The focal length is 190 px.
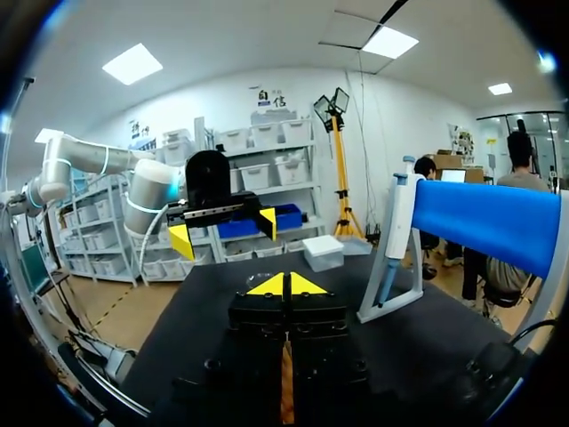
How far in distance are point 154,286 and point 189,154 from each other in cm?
171.8

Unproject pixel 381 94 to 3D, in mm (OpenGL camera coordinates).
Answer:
(1497, 1824, -2335)

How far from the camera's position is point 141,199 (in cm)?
29.7

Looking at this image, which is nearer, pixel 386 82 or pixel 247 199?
pixel 247 199

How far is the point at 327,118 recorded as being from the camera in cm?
192.4

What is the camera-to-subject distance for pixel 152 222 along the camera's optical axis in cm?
29.6

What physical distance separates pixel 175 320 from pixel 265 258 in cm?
41.1

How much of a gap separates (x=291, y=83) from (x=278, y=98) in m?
0.31

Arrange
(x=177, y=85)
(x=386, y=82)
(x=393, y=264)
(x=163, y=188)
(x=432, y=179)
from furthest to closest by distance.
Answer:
(x=386, y=82), (x=177, y=85), (x=432, y=179), (x=163, y=188), (x=393, y=264)

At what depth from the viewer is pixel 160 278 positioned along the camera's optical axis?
1772 millimetres

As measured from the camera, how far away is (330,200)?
2.45 m

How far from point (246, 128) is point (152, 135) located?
60.70 inches

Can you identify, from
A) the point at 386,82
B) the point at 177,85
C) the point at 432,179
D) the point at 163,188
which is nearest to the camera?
the point at 163,188

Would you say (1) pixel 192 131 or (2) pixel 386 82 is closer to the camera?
(1) pixel 192 131

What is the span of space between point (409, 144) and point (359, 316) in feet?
10.34

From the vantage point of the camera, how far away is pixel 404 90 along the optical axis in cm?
236.0

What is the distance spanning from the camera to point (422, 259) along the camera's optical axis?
1471 millimetres

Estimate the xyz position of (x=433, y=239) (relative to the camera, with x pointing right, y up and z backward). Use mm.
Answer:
(1284, -276, -1283)

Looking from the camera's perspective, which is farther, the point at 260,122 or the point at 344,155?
the point at 344,155

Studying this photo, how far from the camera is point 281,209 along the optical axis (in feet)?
7.28

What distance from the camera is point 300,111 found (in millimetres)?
2238

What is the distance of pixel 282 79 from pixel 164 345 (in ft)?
9.16

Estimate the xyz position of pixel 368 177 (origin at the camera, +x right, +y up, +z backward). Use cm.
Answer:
(113.9, 44.3, -248.2)
